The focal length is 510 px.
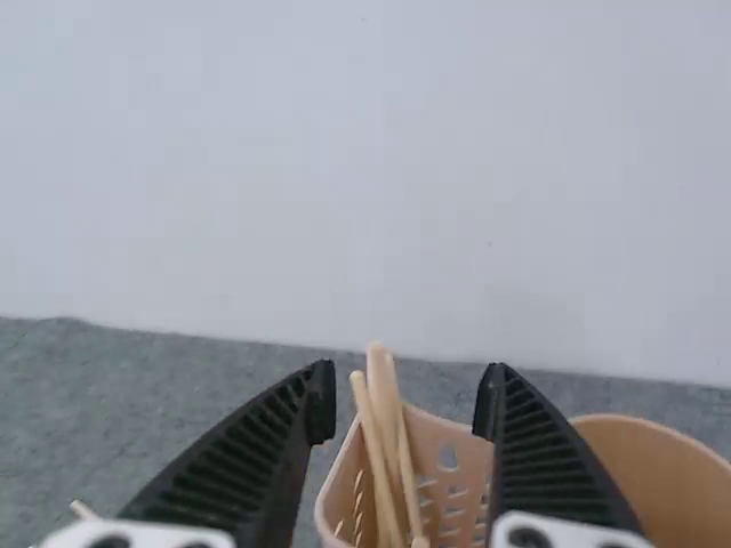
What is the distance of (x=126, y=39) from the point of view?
0.37 m

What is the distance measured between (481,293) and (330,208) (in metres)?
0.15

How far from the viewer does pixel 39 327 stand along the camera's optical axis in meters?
0.47

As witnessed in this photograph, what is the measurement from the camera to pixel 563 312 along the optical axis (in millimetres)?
461

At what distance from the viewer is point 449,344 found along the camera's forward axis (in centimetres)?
48.7

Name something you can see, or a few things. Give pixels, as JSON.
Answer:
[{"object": "basket", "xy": [451, 456]}]

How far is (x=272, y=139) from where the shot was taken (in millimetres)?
401

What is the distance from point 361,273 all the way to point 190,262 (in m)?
0.16

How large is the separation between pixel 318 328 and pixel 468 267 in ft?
0.51

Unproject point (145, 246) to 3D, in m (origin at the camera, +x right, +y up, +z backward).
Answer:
(-0.209, 0.026, -0.466)

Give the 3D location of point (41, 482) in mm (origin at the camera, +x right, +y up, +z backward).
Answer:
(-224, -139, -343)

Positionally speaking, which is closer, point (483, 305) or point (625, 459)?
point (625, 459)

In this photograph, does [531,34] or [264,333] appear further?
[264,333]

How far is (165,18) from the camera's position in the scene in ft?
1.20

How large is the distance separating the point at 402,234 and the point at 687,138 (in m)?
0.22

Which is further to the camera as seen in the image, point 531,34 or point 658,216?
point 658,216

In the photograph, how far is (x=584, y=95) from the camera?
1.196 feet

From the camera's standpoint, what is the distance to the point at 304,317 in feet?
1.61
